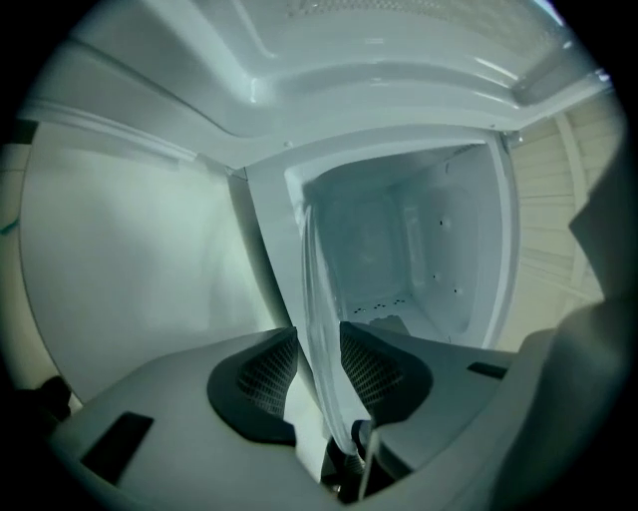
How do the surface at (365, 369) and the surface at (433, 333) compare, which is closer to the camera?
A: the surface at (365, 369)
B: the surface at (433, 333)
A
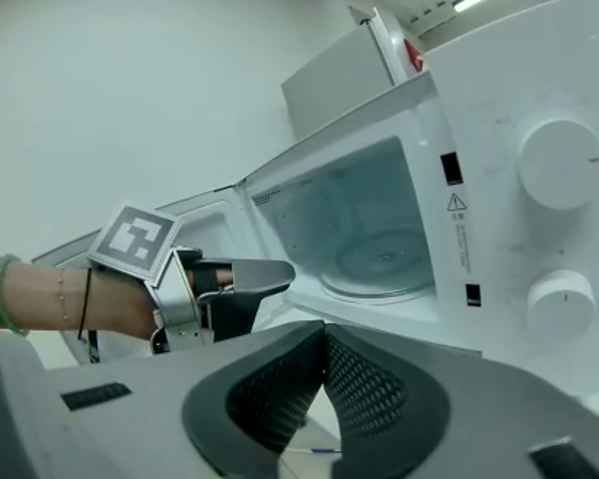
How do the surface at (528, 118) and the surface at (384, 281) compare, which is closer to the camera?
A: the surface at (528, 118)
B: the surface at (384, 281)
A
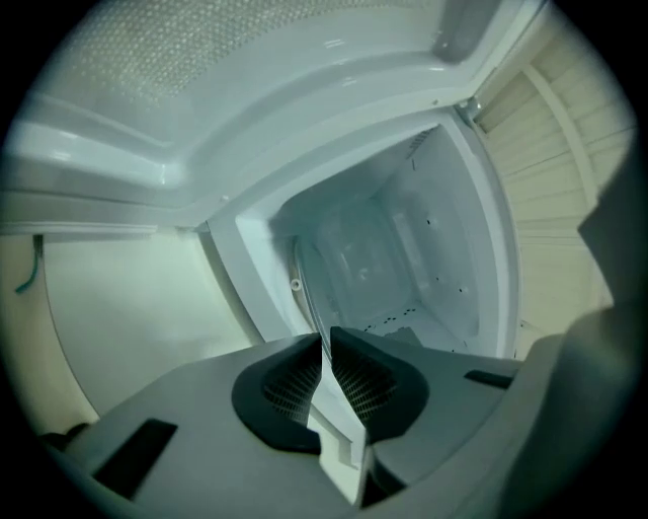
How do the surface at (398, 321) and the surface at (280, 227) compare, which is closer to the camera?
A: the surface at (398, 321)
B: the surface at (280, 227)
B
